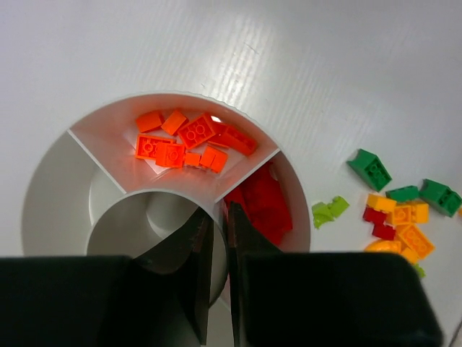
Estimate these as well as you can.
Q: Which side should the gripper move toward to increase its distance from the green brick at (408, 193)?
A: Left.
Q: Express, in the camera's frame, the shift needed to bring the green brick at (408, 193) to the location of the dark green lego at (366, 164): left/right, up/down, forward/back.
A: 42 millimeters left, then 24 millimeters up, then 15 millimeters back.
